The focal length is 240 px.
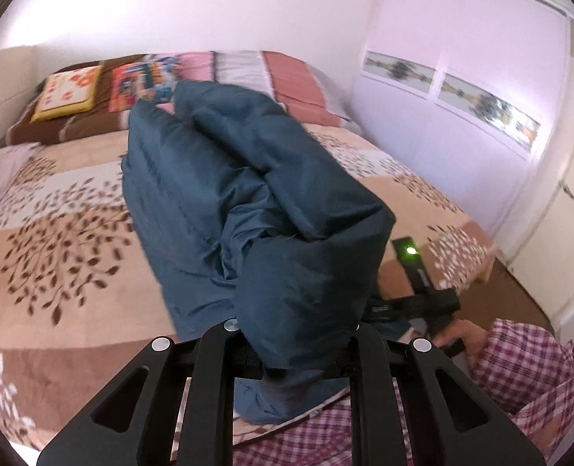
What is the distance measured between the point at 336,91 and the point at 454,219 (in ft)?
5.484

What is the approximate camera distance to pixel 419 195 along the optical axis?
2.658 feet

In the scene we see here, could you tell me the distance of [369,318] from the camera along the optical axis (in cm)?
22.0

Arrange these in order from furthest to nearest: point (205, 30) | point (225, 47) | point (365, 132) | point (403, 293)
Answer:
point (365, 132) > point (225, 47) > point (205, 30) > point (403, 293)

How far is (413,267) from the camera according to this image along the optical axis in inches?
9.22

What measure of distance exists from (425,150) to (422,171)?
16.5 centimetres

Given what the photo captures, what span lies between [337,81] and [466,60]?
1168 mm

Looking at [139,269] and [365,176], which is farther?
[365,176]

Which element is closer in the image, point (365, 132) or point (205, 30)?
point (205, 30)

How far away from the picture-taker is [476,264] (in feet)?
1.914

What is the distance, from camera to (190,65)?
100.0cm

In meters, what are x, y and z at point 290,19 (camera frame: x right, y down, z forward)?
(0.017, -1.565, 1.231)

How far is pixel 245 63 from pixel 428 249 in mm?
1383

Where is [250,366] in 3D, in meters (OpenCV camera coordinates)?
(-0.012, 0.043, 0.067)

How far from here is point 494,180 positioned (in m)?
1.077

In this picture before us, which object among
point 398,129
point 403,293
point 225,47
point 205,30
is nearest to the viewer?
point 403,293

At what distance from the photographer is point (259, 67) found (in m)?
1.198

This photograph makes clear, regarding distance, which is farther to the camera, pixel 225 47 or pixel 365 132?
pixel 365 132

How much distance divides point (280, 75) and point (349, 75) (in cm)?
95.4

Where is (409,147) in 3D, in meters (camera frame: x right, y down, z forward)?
(0.958, -0.660, 1.600)

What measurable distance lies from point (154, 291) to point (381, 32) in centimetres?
237.7

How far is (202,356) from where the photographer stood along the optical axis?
0.063m

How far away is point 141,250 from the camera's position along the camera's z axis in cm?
38.0
